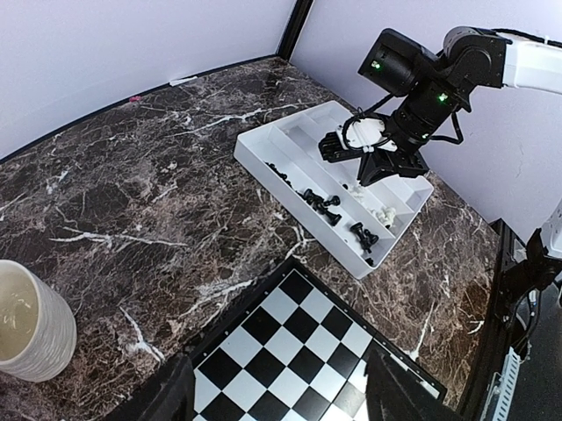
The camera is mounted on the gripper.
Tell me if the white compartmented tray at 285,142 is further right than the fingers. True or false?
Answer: True
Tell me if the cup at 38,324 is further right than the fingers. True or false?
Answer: False
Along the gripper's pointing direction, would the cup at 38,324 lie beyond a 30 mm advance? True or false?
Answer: True
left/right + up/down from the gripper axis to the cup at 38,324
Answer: Left: 180 mm, then down: 59 mm
